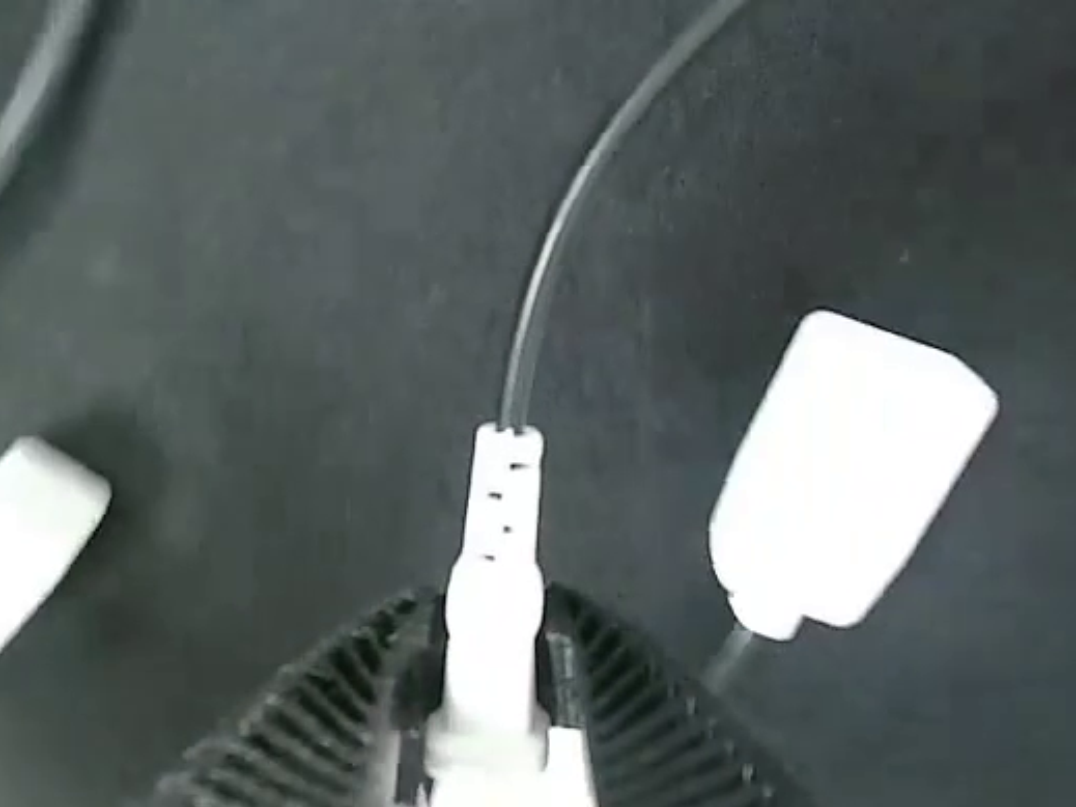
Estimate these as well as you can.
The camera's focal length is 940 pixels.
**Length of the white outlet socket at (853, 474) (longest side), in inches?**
2.4

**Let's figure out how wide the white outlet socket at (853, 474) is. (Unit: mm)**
34

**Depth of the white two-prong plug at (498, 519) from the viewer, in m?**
0.133

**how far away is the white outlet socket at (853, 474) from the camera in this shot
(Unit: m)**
0.157

